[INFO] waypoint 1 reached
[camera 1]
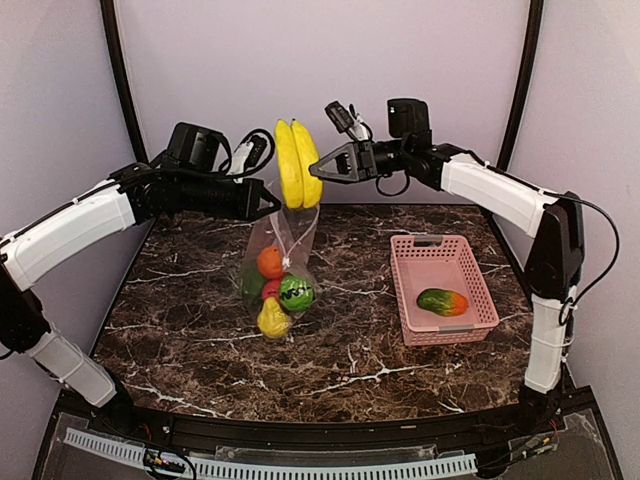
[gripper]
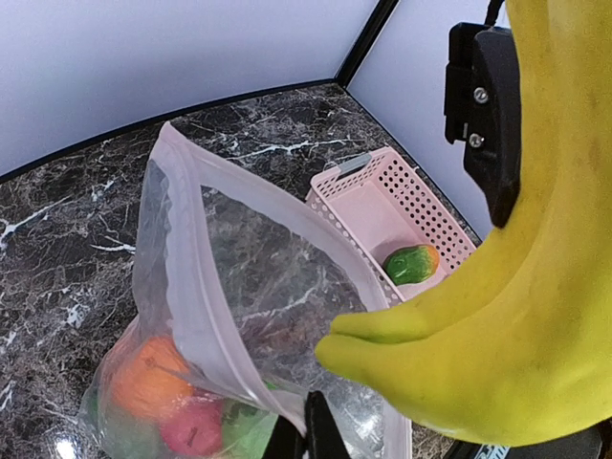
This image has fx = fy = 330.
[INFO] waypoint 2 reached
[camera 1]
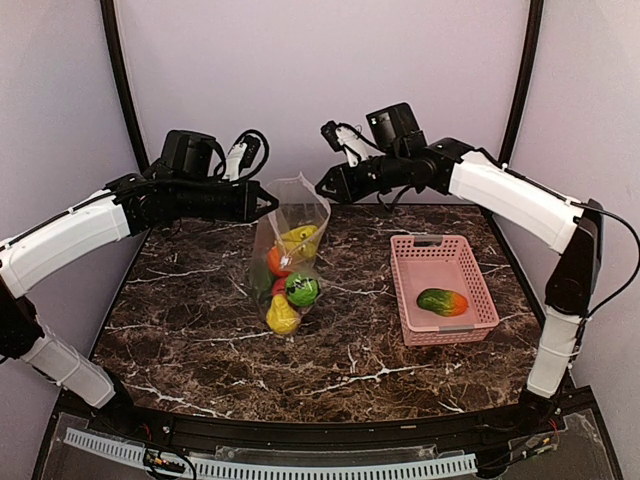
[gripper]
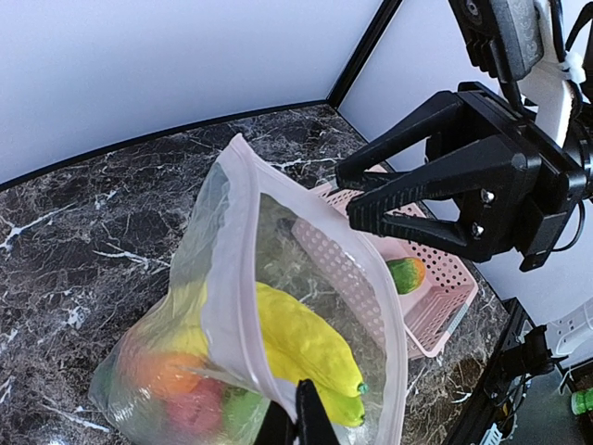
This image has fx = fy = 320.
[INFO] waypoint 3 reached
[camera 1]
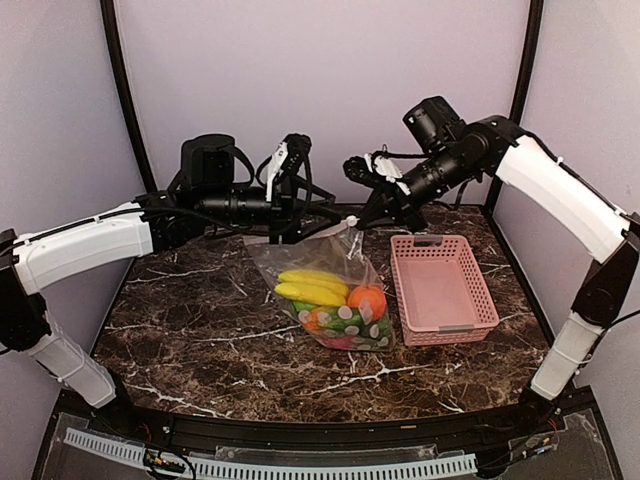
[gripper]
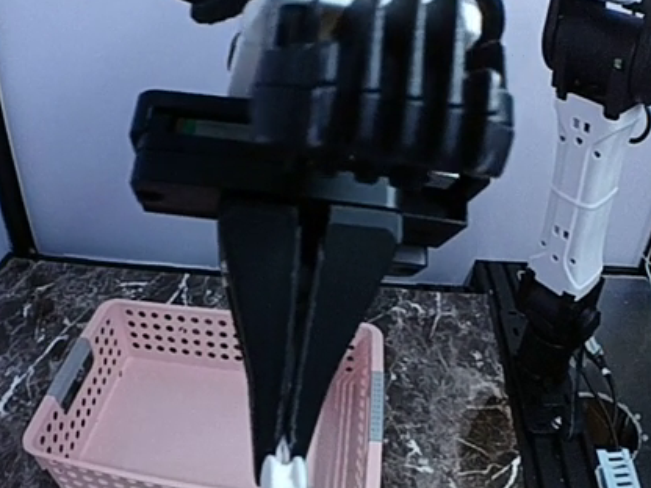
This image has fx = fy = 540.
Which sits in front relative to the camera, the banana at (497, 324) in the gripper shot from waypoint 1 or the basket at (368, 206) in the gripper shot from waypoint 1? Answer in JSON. {"estimate": "banana"}
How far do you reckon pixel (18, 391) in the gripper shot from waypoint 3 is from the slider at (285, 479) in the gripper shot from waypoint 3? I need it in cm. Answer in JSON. {"estimate_cm": 52.9}
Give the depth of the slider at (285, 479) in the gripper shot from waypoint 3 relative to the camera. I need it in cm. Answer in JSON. {"estimate_cm": 12.8}
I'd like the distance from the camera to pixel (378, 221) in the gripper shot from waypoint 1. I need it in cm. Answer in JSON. {"estimate_cm": 55.5}
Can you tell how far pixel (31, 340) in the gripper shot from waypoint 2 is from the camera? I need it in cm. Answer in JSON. {"estimate_cm": 27.7}
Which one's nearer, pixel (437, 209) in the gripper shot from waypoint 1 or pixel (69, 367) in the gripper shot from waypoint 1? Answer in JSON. {"estimate": "pixel (69, 367) in the gripper shot from waypoint 1"}
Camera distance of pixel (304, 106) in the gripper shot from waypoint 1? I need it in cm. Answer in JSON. {"estimate_cm": 65.9}
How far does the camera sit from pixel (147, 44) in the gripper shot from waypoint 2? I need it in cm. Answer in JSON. {"estimate_cm": 39.3}
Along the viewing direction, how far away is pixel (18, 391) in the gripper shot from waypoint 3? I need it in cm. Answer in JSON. {"estimate_cm": 52.2}
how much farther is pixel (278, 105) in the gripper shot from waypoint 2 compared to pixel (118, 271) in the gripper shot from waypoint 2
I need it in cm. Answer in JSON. {"estimate_cm": 36.5}
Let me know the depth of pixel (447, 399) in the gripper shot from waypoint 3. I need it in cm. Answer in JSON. {"estimate_cm": 55.6}
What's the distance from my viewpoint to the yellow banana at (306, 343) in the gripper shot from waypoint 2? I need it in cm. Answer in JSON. {"estimate_cm": 17.1}
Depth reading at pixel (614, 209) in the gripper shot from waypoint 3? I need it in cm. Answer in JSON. {"estimate_cm": 71.7}
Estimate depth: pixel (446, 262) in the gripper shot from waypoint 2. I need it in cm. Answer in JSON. {"estimate_cm": 52.5}
